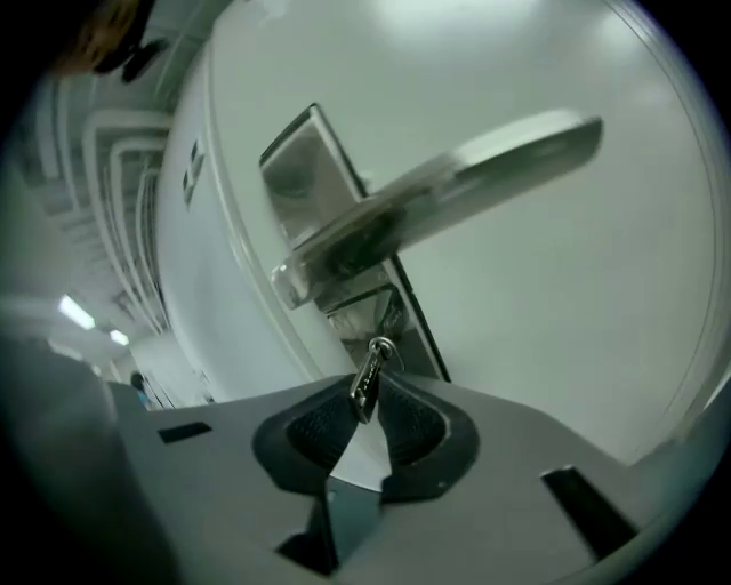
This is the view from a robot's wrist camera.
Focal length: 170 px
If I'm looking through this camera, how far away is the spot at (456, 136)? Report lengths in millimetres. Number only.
75
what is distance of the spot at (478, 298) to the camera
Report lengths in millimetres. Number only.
101
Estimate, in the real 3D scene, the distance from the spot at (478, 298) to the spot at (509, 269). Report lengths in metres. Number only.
0.028
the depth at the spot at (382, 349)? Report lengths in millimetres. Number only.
132
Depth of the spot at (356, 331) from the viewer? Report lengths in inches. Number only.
5.2
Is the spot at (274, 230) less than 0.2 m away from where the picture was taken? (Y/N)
Y.
